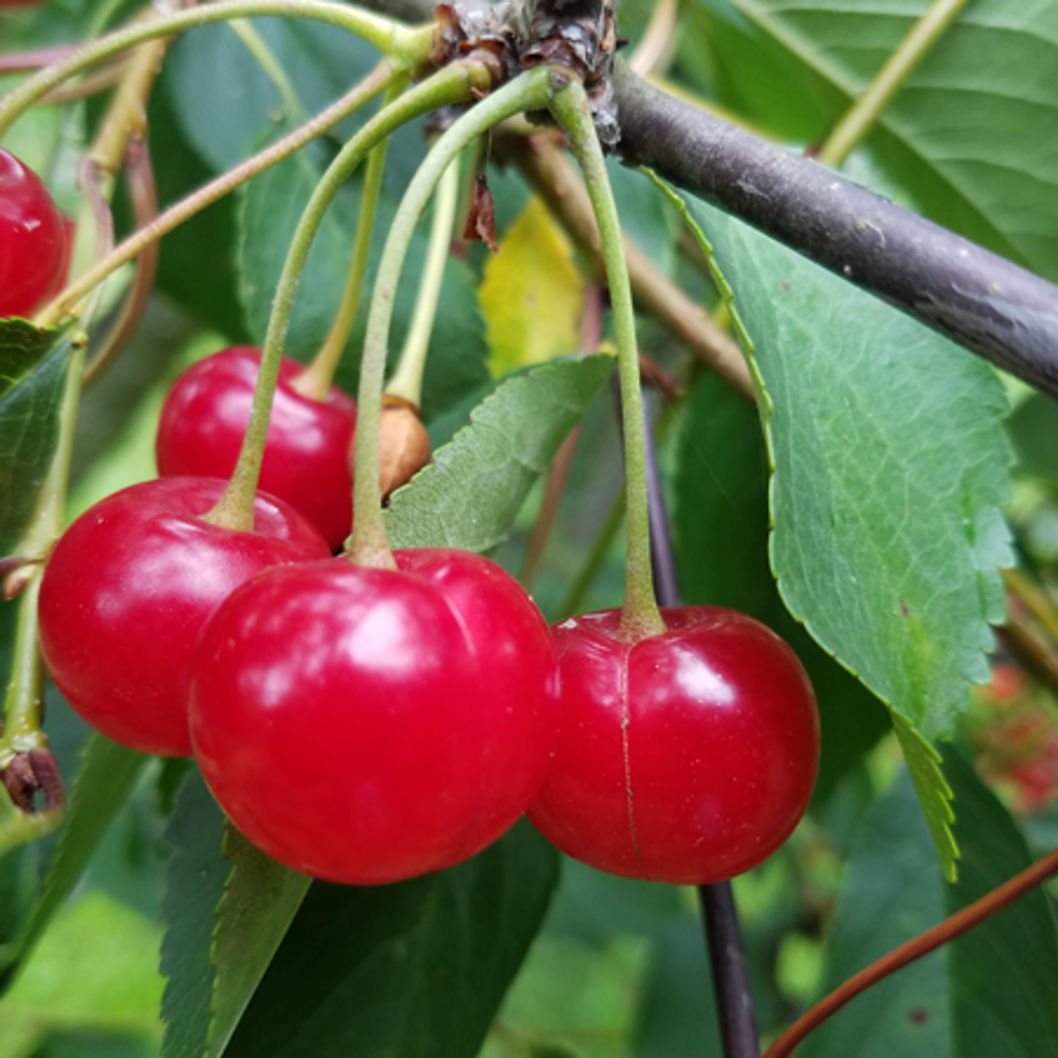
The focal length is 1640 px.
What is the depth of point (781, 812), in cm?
9.9
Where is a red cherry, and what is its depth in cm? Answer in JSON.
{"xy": [375, 713], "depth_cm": 8.3}
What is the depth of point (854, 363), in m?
0.112
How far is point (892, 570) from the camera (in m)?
0.105
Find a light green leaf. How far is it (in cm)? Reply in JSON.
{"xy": [875, 485], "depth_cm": 10.7}
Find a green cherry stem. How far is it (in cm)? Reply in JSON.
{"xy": [626, 344], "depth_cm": 10.0}
